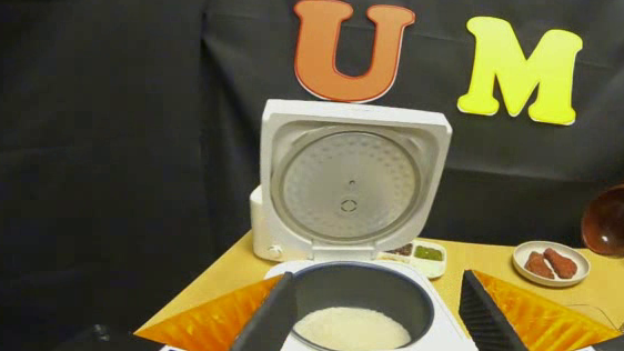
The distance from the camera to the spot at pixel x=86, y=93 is 648 millimetres.
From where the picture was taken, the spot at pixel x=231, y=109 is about 951 millimetres away.
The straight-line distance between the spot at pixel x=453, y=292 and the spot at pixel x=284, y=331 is 566 millimetres.
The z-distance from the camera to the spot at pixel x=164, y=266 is 932 millimetres.
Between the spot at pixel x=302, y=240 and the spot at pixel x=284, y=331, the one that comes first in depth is the spot at pixel x=284, y=331.
